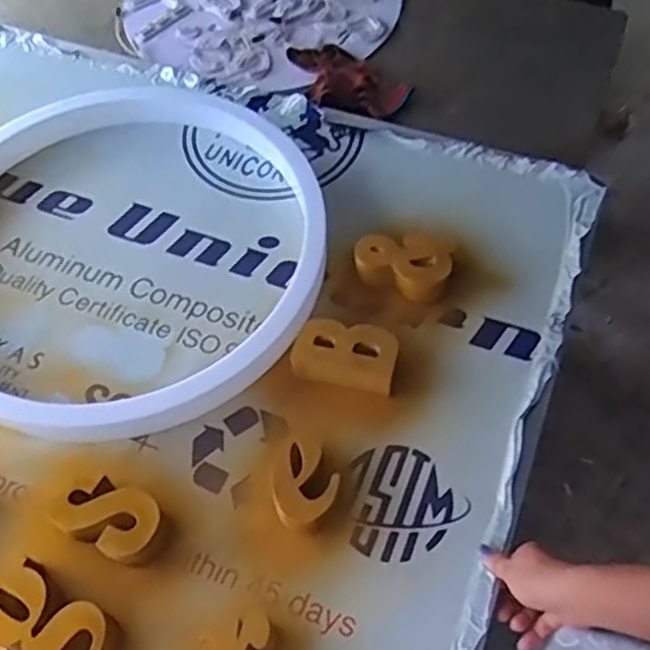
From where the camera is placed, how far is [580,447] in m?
1.560

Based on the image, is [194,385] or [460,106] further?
[460,106]

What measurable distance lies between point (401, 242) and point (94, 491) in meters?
0.446

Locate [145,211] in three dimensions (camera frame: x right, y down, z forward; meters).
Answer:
(-0.237, -0.151, 0.953)

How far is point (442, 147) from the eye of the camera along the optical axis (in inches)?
39.37

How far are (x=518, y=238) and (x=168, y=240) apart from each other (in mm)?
462

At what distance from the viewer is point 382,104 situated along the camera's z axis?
109.4 cm

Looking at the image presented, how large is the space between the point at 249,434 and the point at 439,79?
67.0 centimetres

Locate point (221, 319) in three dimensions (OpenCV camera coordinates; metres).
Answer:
(-0.123, -0.007, 0.846)

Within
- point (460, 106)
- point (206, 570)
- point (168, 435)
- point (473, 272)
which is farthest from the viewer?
point (460, 106)

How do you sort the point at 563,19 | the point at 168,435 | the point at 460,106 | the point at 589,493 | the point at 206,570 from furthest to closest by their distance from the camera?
1. the point at 589,493
2. the point at 563,19
3. the point at 460,106
4. the point at 168,435
5. the point at 206,570

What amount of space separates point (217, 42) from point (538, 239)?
627mm

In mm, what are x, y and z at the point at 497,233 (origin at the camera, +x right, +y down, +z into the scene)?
(238, -126, 979)

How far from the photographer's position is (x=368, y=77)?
1099 mm

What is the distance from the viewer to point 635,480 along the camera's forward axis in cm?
152.1

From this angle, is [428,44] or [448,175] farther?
[428,44]

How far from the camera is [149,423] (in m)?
0.760

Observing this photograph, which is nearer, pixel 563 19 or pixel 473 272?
pixel 473 272

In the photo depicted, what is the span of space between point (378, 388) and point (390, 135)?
0.421 metres

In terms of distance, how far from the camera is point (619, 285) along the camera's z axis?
1.821 metres

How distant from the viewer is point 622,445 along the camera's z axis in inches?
61.11

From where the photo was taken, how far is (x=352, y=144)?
3.286 ft

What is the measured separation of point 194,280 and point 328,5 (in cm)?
63.0
